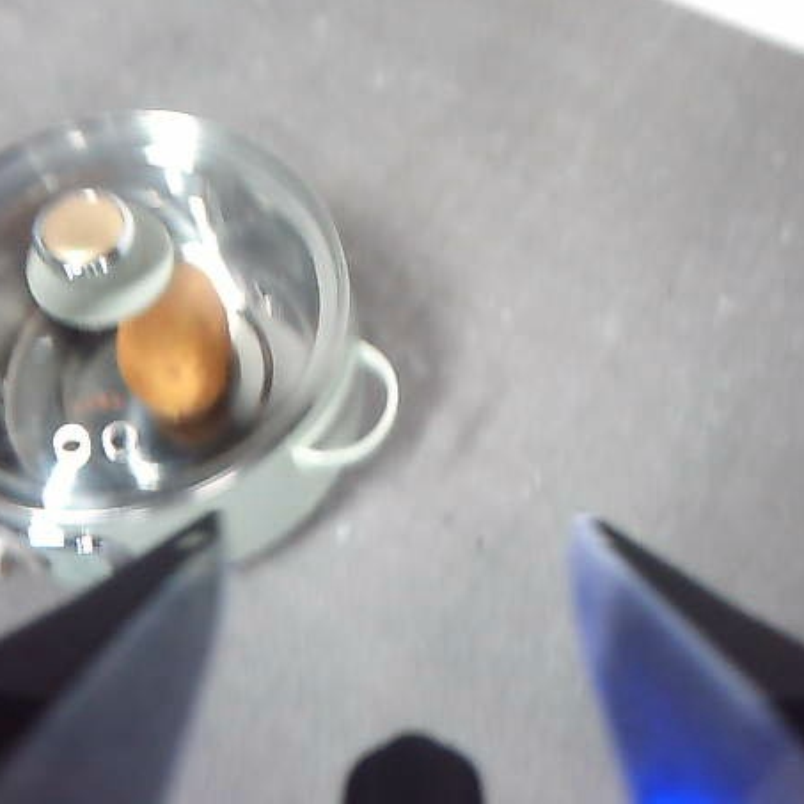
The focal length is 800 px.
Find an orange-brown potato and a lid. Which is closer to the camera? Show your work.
Orange-brown potato: at (171, 350), depth ≈ 44.6 cm
Lid: at (116, 316), depth ≈ 38.5 cm
Compare the depths: 38.5 < 44.6
Answer: lid
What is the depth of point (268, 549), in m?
0.500
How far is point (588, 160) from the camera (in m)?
0.642
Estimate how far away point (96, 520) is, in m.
0.376
